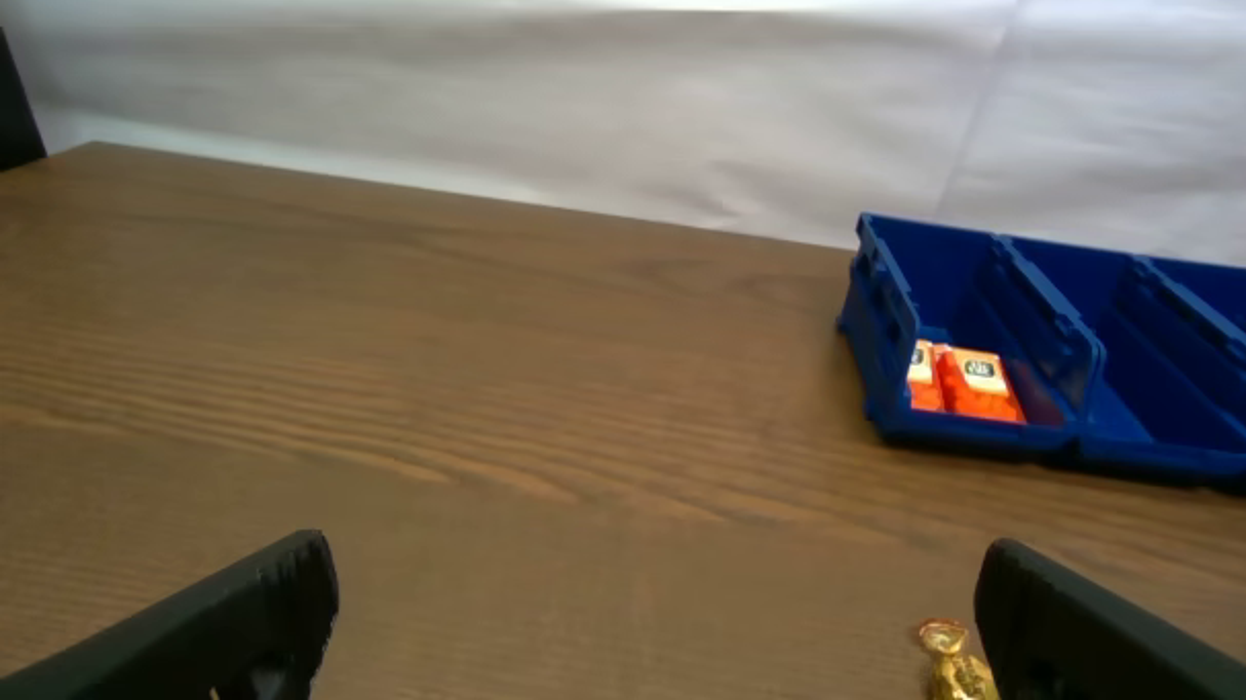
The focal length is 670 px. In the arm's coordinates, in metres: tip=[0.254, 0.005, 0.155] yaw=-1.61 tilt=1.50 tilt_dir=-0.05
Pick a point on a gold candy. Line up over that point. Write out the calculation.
Gold candy: pixel (951, 662)
Going straight down, the gripper lands: below the image
Error right in the image ≈ 0.136 m
Error up in the image ≈ 0.100 m
Image right, in the arm's axes = (cos(yaw), sin(yaw)) = (cos(-1.61), sin(-1.61)) = (-0.039, -0.999)
Image up, in the arm's axes = (-sin(yaw), cos(yaw)) = (0.999, -0.039)
Move = error right × image right + error up × image up = 0.136 × (-0.039, -0.999) + 0.100 × (0.999, -0.039) = (0.095, -0.140) m
Goal = tip + move = (0.254, 0.005) + (0.095, -0.140) = (0.349, -0.135) m
Distance to move = √(0.095² + (-0.140)²) = 0.169 m
Lined up already (within 0.02 m)? 0.169 ≥ 0.02, so no
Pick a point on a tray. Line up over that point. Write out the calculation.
Tray: pixel (1068, 352)
Going straight down, the gripper lands: below the image
Error right in the image ≈ 0.227 m
Error up in the image ≈ 0.252 m
Image right, in the arm's axes = (cos(yaw), sin(yaw)) = (cos(-1.61), sin(-1.61)) = (-0.039, -0.999)
Image up, in the arm's axes = (-sin(yaw), cos(yaw)) = (0.999, -0.039)
Move = error right × image right + error up × image up = 0.227 × (-0.039, -0.999) + 0.252 × (0.999, -0.039) = (0.243, -0.237) m
Goal = tip + move = (0.254, 0.005) + (0.243, -0.237) = (0.497, -0.232) m
Distance to move = √(0.243² + (-0.237)²) = 0.339 m
Lined up already (within 0.02 m)? 0.339 ≥ 0.02, so no
